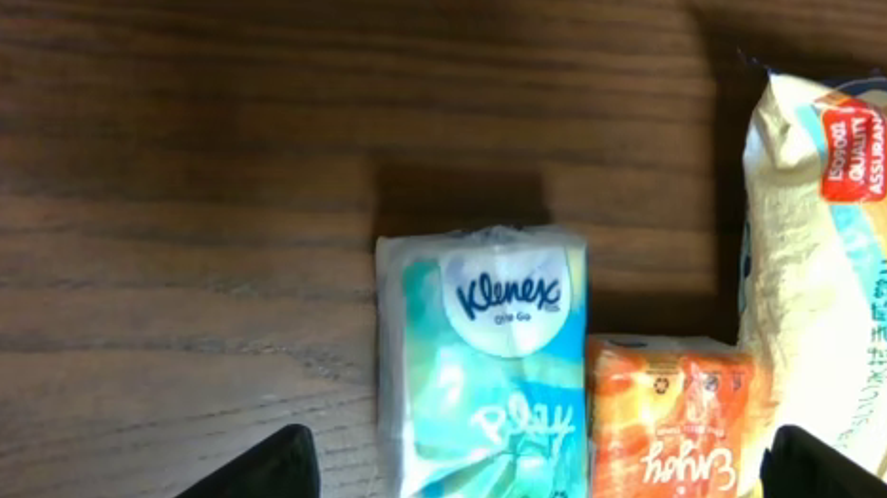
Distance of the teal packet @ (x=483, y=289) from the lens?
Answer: 14.5 centimetres
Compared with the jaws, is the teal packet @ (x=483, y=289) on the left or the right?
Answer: left
